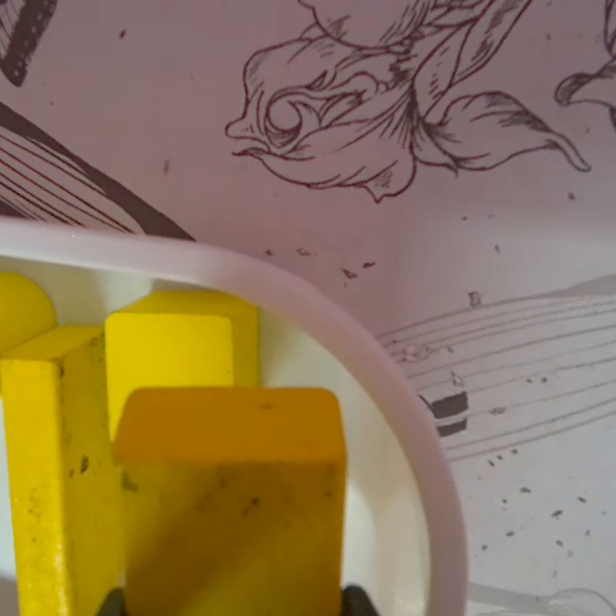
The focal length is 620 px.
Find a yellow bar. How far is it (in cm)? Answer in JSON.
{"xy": [232, 458], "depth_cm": 7.9}
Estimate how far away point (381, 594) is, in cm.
16.5
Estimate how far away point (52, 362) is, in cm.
14.4
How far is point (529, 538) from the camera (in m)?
0.158
